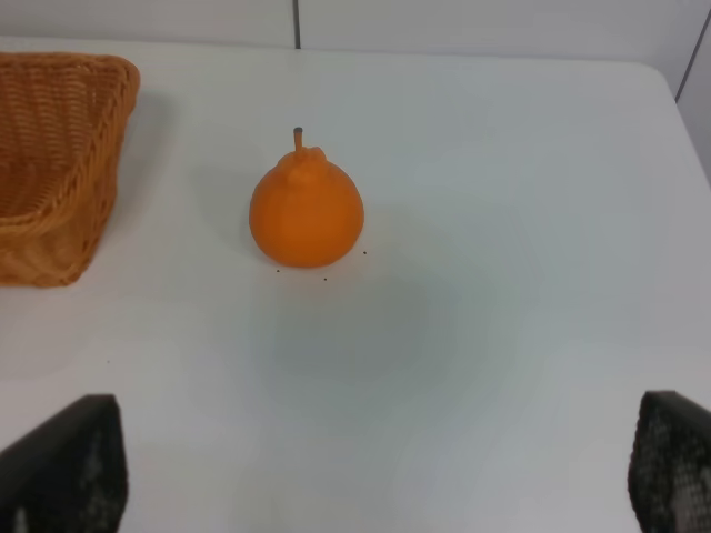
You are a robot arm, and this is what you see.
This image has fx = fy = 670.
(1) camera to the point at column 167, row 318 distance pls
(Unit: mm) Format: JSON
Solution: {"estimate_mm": 471}
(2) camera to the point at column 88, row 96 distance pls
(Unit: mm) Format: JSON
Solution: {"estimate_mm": 533}
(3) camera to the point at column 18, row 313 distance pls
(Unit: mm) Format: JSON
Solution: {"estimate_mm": 474}
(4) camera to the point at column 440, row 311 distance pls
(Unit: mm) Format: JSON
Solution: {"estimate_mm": 474}
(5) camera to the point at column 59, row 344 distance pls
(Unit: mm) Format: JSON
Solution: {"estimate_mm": 457}
